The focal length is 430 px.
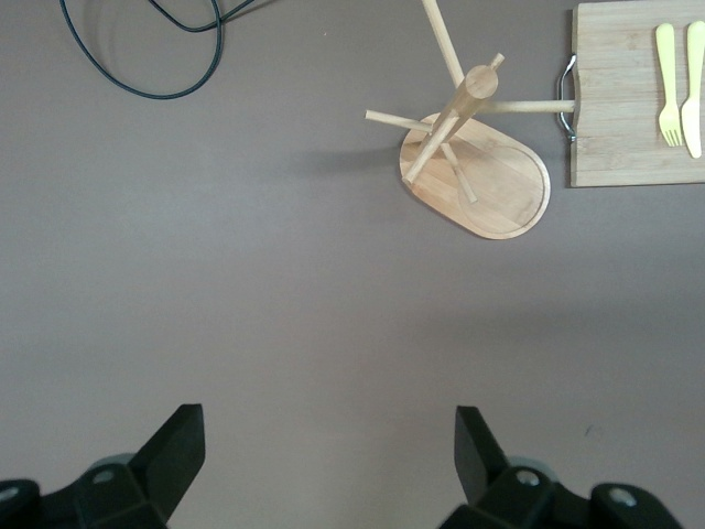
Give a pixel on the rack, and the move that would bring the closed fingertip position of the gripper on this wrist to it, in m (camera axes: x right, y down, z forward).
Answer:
(485, 175), offset (0.190, -0.192, 0.428)

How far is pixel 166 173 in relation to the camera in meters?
0.610

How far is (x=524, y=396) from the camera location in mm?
629

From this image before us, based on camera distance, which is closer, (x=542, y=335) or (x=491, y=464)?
(x=491, y=464)

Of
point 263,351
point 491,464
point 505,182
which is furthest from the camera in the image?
point 263,351

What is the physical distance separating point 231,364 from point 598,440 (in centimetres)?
55.9

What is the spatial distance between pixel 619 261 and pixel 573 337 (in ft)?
0.416

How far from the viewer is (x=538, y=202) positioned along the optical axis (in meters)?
0.593

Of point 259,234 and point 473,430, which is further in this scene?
point 259,234

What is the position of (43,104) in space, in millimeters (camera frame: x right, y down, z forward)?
(-446, -235, 604)

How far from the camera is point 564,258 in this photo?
0.608 metres

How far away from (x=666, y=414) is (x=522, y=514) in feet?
2.301

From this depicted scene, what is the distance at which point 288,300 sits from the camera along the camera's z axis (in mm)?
623

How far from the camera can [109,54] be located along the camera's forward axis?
595mm

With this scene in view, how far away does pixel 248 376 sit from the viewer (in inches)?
25.04

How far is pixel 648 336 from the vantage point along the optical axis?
2.020 ft

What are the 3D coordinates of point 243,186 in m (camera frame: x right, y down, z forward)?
(-0.160, -0.118, 0.609)

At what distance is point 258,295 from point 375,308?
17.1cm
